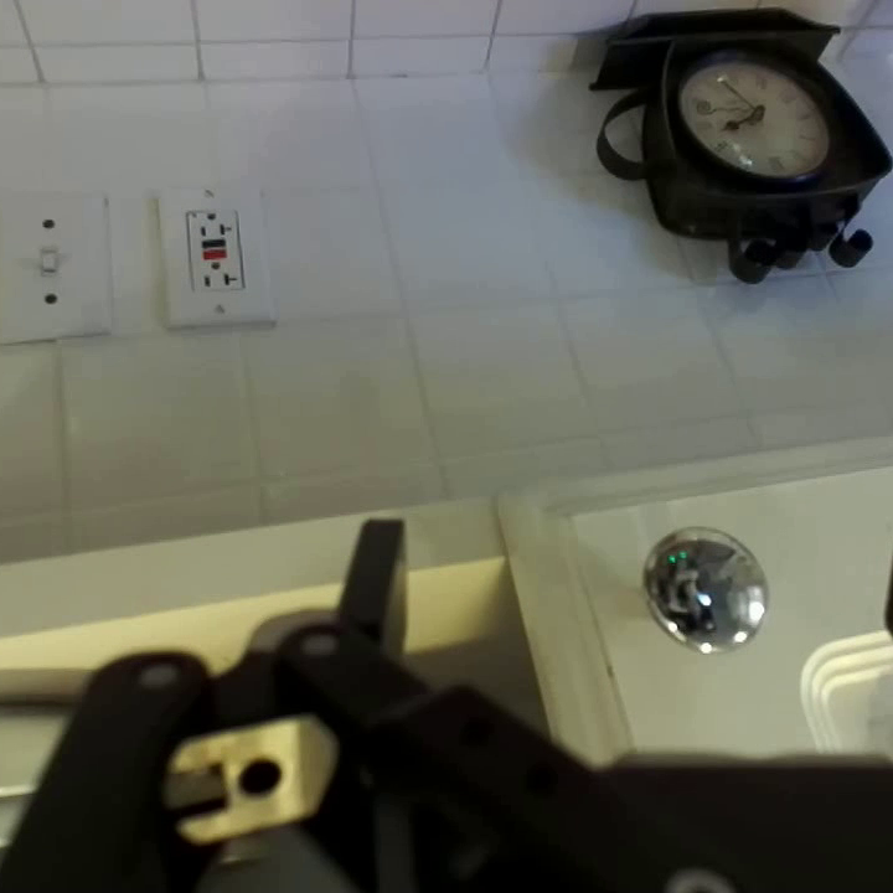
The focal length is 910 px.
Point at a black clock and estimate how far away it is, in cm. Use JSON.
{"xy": [753, 124], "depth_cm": 69.9}
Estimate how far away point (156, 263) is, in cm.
59.9
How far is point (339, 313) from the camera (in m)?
0.608
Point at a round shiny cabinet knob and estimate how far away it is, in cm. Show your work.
Position in the image: (707, 590)
Opposite edges: (686, 527), (727, 650)
Size in the image = sqrt((727 - 686)^2 + (650 - 527)^2) = 130 px
Actual size: about 3.0 cm
Depth = focal length * actual size / size in the image = 910 * 3.0 / 130 = 21.0 cm
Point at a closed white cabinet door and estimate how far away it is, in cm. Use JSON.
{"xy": [801, 533], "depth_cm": 24.1}
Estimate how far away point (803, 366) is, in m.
0.657
